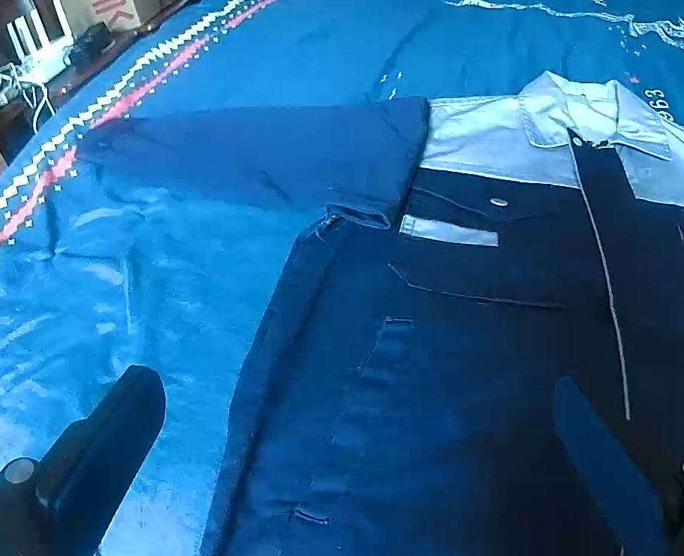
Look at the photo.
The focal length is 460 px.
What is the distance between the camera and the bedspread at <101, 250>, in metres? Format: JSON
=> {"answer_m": 0.396}
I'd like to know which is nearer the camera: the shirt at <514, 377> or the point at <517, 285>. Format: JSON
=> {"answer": "shirt at <514, 377>"}
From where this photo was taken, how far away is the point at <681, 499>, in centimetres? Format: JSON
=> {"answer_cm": 5.4}
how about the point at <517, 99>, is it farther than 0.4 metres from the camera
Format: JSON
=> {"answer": true}
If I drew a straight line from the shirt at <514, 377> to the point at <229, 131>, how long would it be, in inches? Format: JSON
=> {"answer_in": 15.8}
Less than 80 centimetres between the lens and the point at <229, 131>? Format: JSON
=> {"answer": true}
